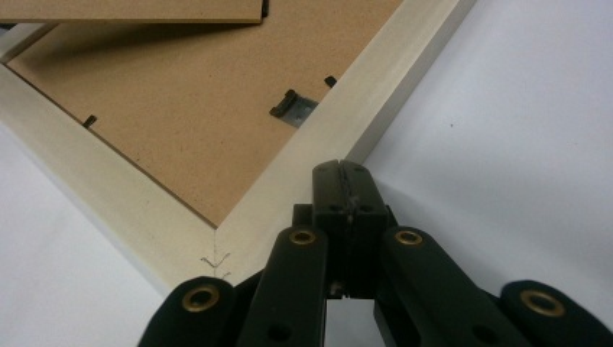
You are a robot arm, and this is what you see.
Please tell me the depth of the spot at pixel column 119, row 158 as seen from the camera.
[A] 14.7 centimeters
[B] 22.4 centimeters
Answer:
[A] 14.7 centimeters
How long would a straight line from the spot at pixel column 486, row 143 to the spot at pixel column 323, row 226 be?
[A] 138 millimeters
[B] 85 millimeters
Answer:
[B] 85 millimeters
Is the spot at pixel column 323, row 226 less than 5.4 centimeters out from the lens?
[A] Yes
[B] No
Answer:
[B] No
